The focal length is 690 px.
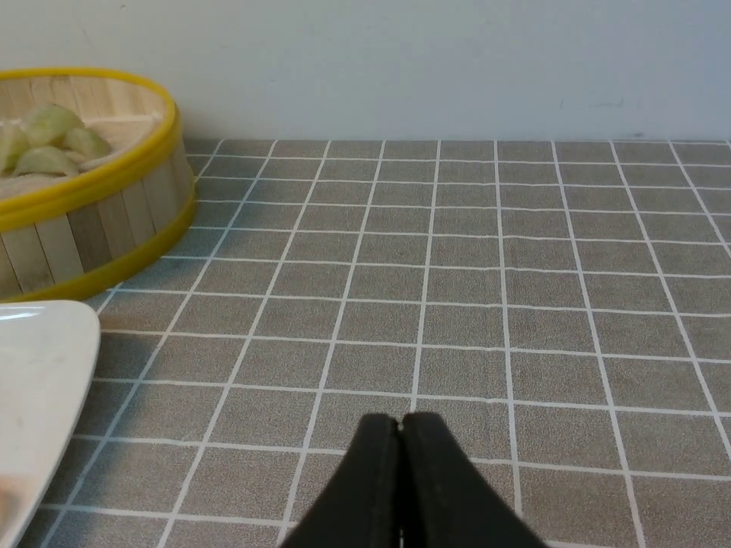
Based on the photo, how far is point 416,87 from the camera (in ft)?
1.888

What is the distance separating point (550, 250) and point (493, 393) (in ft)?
0.470

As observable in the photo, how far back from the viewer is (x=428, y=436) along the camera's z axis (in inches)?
4.08

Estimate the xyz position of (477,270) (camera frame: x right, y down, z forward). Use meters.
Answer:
(0.070, -0.002, 0.428)

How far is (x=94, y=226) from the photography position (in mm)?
406

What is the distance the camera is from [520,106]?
1.891ft

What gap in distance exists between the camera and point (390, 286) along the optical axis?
41.7 centimetres

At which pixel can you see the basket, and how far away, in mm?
(52,229), 388 mm

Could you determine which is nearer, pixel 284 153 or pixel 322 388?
pixel 322 388

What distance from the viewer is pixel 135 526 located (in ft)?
0.939

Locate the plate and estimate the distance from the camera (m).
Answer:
[44, 336], 0.365 m

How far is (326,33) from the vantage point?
21.88 inches

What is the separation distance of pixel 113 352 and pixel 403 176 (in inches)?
10.31

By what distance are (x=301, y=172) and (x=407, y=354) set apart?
235 millimetres

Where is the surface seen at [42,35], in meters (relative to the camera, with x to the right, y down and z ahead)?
(-0.264, -0.195, 0.576)

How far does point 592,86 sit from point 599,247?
180mm

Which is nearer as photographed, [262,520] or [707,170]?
[262,520]

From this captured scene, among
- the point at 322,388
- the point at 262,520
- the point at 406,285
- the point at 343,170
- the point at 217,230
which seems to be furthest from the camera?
the point at 343,170

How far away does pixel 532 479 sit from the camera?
0.295 metres
